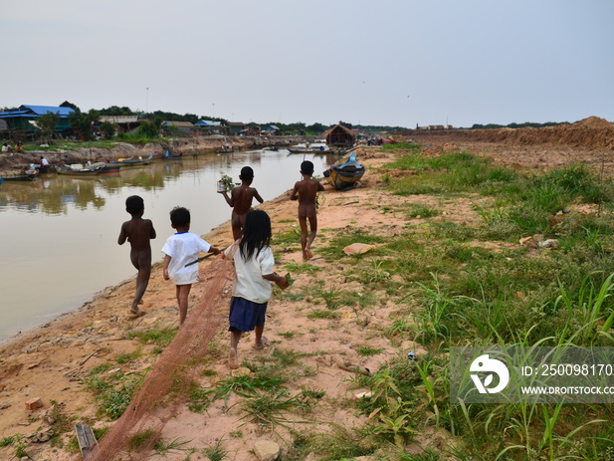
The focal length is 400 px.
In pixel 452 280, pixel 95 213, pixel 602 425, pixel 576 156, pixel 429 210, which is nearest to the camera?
pixel 602 425

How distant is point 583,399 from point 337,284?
3036 mm

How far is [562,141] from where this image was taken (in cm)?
2762

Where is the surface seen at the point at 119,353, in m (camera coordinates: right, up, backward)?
(-1.91, -1.26, -3.96)

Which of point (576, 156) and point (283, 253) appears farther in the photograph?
point (576, 156)

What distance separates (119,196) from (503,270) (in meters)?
19.6

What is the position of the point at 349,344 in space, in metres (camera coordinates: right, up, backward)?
(0.40, -1.06, -3.70)

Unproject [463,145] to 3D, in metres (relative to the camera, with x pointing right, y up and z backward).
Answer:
(14.12, 7.67, -36.43)

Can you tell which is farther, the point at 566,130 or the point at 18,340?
the point at 566,130

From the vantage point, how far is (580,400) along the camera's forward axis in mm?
2500

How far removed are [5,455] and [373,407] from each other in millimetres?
2442

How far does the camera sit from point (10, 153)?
87.9ft

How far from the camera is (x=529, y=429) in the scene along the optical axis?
2.36 meters

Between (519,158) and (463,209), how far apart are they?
1408 cm

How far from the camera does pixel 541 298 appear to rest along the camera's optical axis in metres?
3.45

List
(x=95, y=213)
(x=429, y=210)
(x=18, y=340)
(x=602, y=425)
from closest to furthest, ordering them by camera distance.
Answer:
(x=602, y=425) → (x=18, y=340) → (x=429, y=210) → (x=95, y=213)

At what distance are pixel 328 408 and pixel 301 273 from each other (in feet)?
10.0

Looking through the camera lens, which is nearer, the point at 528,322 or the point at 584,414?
the point at 584,414

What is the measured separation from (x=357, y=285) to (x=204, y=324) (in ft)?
7.74

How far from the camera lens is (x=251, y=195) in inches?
237

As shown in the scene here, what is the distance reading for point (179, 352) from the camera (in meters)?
2.94

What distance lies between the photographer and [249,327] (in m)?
3.32

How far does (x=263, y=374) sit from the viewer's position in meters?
3.21
